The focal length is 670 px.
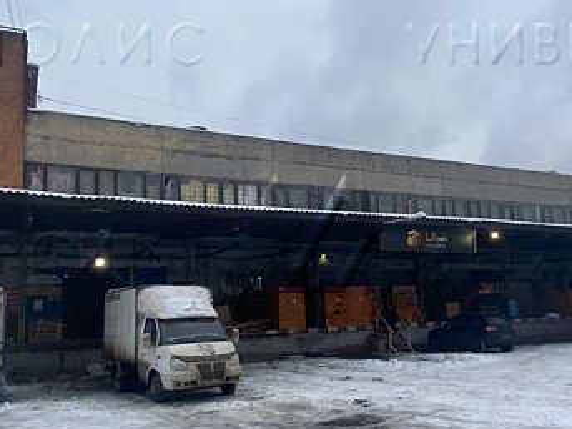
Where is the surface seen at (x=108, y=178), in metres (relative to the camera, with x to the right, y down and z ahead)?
(-7.78, -1.58, 29.85)

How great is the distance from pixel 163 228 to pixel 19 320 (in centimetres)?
575

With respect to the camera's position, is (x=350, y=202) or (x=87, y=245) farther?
(x=350, y=202)

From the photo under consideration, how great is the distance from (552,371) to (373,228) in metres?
9.56

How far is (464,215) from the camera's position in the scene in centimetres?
4101

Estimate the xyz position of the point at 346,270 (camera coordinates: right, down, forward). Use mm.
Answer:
(2713, 2463, 29696)

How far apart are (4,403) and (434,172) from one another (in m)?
30.1

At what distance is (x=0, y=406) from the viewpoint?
15325mm

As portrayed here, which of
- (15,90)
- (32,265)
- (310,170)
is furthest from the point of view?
(310,170)

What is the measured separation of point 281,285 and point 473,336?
26.1ft

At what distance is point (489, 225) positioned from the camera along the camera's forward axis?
89.4 feet

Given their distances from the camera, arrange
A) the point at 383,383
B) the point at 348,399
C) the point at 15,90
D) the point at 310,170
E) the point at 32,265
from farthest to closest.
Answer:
the point at 310,170 > the point at 15,90 > the point at 32,265 > the point at 383,383 > the point at 348,399

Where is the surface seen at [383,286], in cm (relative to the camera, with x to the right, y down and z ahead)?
(441, 326, 3023)

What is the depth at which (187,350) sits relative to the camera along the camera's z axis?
1514 cm

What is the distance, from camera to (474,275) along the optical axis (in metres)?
33.4

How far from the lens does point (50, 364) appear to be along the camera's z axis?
21.6m

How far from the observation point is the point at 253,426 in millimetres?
11712

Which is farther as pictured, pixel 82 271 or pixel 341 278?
pixel 341 278

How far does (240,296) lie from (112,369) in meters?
9.19

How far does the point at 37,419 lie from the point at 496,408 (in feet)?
28.8

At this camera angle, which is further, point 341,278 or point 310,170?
point 310,170

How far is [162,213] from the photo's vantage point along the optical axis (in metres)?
21.1

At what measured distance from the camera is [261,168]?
34.3 meters
